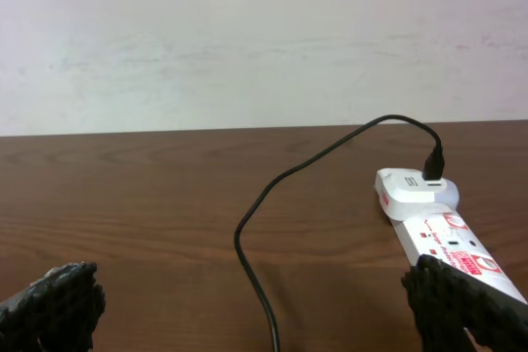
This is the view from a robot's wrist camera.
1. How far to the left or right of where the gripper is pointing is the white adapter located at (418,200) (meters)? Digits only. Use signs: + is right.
0.167
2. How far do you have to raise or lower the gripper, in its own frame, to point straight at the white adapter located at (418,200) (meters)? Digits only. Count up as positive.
-0.079
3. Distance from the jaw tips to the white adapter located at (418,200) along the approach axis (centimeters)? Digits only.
19.8
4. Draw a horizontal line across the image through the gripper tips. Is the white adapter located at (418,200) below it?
no
